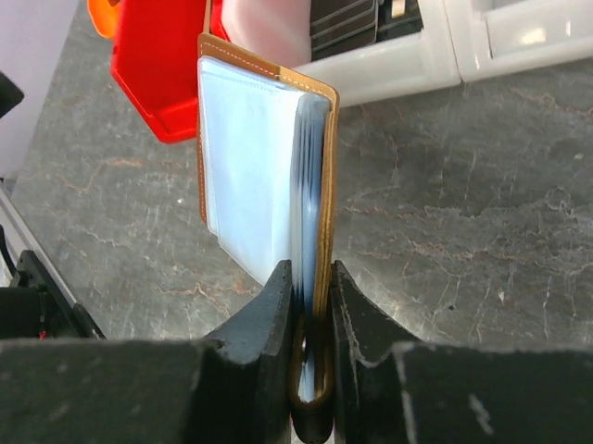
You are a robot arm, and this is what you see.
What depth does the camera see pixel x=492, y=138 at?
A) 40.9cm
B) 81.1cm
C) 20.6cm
C

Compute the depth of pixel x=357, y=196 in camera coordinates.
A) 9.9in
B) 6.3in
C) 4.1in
A

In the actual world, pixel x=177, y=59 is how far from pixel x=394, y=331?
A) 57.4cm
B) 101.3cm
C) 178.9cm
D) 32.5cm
D

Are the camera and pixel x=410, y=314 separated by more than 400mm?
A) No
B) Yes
A

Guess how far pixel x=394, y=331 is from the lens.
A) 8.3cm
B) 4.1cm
A

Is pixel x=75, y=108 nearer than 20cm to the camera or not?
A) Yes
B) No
B

